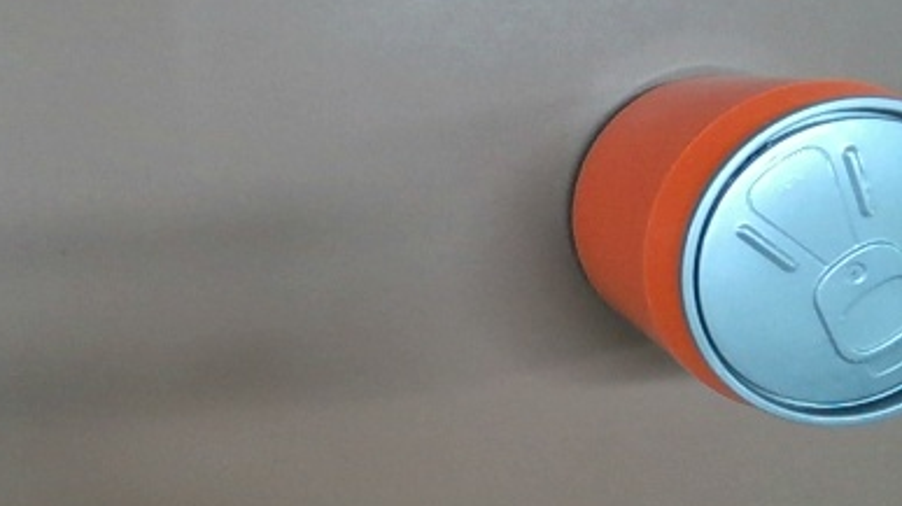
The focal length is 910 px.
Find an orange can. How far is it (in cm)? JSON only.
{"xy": [807, 236], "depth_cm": 43.2}
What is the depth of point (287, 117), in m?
0.625
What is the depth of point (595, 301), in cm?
65.1
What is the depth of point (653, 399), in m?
0.666
